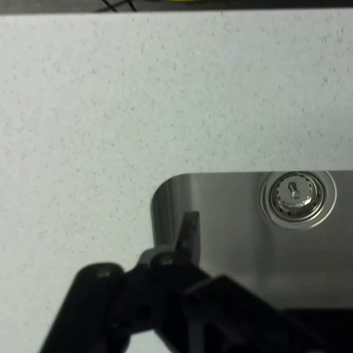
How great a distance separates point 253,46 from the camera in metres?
0.316

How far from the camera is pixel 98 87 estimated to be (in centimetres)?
34.8

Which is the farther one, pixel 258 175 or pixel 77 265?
pixel 258 175

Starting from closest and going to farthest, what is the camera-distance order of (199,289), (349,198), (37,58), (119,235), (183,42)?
(199,289), (183,42), (37,58), (119,235), (349,198)

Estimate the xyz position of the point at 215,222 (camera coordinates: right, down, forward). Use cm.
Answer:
(6.1, 7.3, 56.3)

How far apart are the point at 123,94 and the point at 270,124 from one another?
5.58 inches

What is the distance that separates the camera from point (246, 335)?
0.253 ft

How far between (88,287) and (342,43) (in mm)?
302

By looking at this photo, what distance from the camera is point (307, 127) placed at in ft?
1.095

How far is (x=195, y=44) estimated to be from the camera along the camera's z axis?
323 millimetres

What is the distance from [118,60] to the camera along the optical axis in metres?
0.337

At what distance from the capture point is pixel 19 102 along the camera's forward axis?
0.363m

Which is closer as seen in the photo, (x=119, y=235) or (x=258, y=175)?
(x=119, y=235)

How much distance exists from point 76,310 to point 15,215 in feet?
1.140

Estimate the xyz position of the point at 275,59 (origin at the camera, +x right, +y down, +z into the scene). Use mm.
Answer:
(89, -106, 317)

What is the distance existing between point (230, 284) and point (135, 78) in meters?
0.277

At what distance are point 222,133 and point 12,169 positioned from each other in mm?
216

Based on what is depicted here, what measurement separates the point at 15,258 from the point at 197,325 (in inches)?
15.33

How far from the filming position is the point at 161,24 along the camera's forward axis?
1.053ft

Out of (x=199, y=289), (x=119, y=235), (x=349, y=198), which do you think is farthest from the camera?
(x=349, y=198)

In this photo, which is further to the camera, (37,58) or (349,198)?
(349,198)

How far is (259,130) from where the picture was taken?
34.1 centimetres

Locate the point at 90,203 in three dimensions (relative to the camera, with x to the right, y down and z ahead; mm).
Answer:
(-89, 28, 396)
